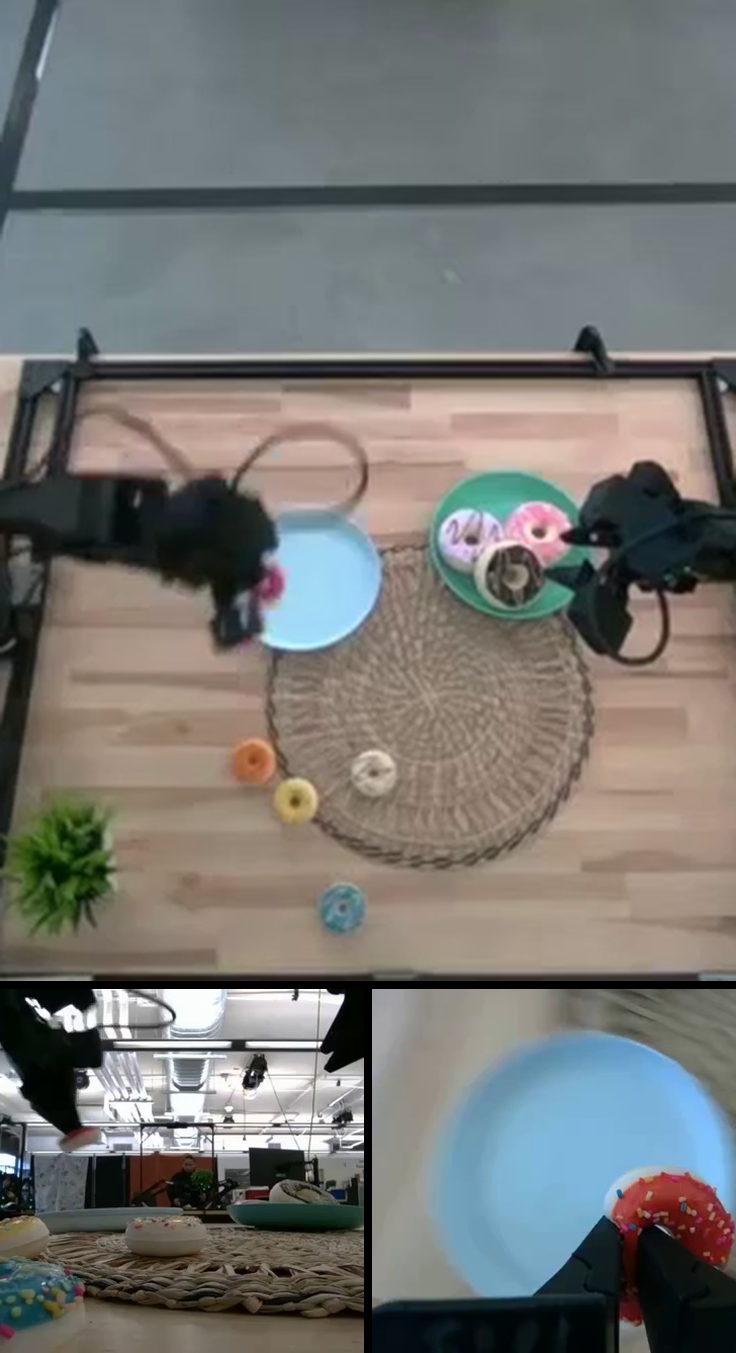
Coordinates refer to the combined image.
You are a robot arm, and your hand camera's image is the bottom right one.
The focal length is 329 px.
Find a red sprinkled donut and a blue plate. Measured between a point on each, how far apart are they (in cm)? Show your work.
Red sprinkled donut: at (677, 1224), depth ≈ 9.5 cm
Blue plate: at (538, 1162), depth ≈ 22.0 cm
Gap across the image ≈ 6.7 cm
Depth gap = 22.0 - 9.5 = 12.5 cm
Total distance = sqrt(gap across the image^2 + depth gap^2) = sqrt(6.7^2 + 12.5^2) = 14.2 cm
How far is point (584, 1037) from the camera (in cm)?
21.7
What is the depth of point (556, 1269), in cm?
20.6
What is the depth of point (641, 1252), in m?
0.087
